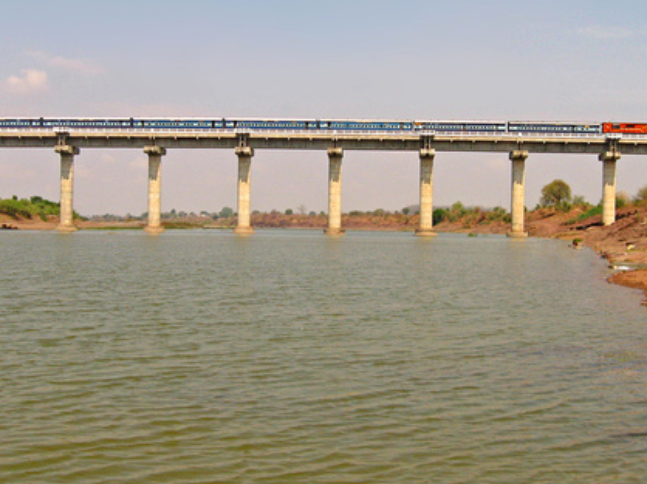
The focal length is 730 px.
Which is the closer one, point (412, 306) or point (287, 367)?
point (287, 367)

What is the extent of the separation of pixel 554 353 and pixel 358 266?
28803 mm

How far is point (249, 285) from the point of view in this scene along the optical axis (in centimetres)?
2994

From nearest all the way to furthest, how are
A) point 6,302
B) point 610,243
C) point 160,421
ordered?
point 160,421 < point 6,302 < point 610,243

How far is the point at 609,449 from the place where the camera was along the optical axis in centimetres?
889

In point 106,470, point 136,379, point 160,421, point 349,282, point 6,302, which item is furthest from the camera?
point 349,282

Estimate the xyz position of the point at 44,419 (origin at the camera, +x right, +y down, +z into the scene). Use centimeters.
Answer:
(-378, 241, 997)

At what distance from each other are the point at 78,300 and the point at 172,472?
54.1ft

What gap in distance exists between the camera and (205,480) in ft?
25.8

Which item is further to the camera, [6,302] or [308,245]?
[308,245]

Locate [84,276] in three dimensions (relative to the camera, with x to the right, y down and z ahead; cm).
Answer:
(-1079, 154, 3306)

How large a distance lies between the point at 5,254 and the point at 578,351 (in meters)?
43.6

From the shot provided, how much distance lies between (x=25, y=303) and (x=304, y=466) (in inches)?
648

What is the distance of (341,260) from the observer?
165ft

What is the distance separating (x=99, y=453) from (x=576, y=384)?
306 inches

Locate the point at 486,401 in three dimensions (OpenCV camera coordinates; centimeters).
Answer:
(250, 244, 1106)

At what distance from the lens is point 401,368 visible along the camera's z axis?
44.1 ft

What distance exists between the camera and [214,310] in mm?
21605

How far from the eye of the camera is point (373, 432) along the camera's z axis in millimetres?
9506

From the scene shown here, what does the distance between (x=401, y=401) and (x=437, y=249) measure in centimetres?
5972

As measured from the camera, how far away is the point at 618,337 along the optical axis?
16.8 meters

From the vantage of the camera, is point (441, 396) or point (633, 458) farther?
point (441, 396)

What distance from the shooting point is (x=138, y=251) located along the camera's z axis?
59.2 metres
